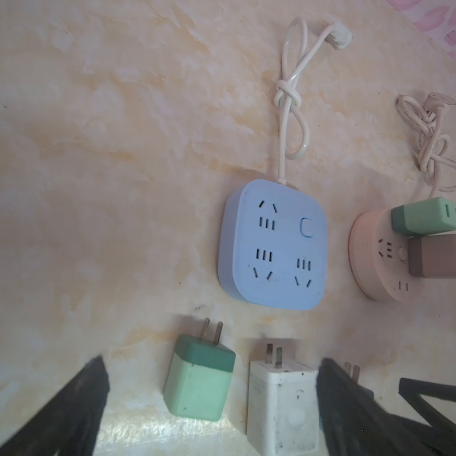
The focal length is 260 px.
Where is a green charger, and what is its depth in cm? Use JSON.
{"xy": [197, 387], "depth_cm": 17.5}
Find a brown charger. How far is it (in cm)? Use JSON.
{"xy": [439, 257], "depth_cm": 26.0}
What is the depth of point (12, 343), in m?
0.158
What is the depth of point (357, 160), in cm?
32.1
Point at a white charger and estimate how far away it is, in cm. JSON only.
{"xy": [283, 410], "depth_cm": 19.4}
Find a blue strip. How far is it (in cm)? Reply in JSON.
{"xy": [273, 244], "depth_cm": 21.2}
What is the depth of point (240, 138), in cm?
25.1
